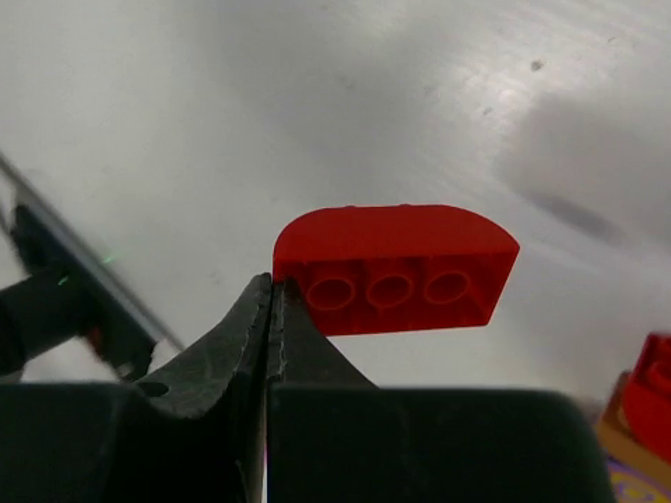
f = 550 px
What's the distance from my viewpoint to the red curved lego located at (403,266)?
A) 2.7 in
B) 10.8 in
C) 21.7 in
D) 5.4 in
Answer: D
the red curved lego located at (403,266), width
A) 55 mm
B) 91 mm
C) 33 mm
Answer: C
